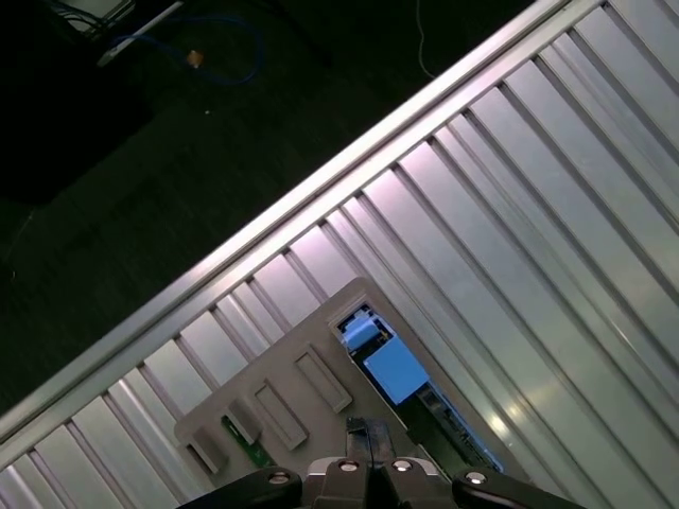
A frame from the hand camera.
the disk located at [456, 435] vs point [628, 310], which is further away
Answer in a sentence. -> Point [628, 310] lies farther out.
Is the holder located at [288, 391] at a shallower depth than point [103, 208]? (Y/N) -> Y
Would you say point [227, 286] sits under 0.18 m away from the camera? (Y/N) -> N
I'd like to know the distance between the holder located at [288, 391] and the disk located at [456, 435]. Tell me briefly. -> Estimated: 0.174 m.
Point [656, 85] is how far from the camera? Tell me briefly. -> About 0.358 m.
